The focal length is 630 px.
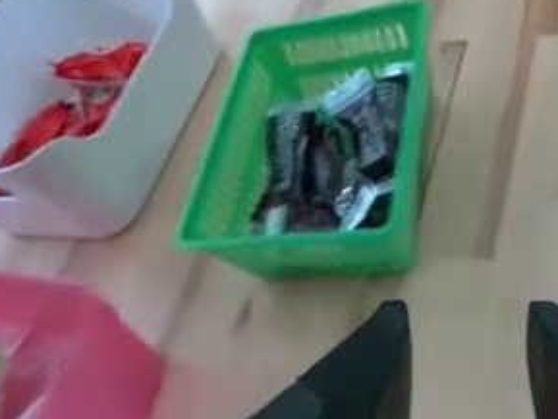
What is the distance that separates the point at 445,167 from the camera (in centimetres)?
33.3

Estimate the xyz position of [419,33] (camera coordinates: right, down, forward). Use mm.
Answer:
(73, -92, 318)

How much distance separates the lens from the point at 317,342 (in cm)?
30.9

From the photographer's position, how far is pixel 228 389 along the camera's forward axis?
319mm

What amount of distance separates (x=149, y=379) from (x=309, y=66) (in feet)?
0.650

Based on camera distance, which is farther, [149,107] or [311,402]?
[149,107]

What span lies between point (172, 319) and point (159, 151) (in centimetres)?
12.3

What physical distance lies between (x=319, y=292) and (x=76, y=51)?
1.056ft

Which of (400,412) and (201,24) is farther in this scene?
(201,24)

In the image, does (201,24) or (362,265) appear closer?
(362,265)

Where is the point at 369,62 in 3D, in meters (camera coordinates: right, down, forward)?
(0.054, -0.087, 0.368)

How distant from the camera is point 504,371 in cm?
25.6

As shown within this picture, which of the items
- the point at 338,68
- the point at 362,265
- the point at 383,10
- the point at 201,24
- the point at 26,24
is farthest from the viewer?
the point at 26,24

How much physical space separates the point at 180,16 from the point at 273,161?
14.6cm

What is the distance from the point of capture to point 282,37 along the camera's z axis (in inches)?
14.81

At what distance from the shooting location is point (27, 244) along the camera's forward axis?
460 mm

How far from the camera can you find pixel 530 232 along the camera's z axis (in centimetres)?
28.7

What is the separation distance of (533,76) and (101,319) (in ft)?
0.850

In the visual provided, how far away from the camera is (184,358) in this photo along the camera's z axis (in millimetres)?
343

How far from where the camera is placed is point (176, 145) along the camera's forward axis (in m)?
0.450

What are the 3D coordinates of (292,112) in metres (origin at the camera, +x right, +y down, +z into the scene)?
(0.009, -0.055, 0.365)

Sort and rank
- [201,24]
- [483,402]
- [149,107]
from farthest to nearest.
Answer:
[201,24], [149,107], [483,402]

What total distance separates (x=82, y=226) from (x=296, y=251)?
6.89 inches
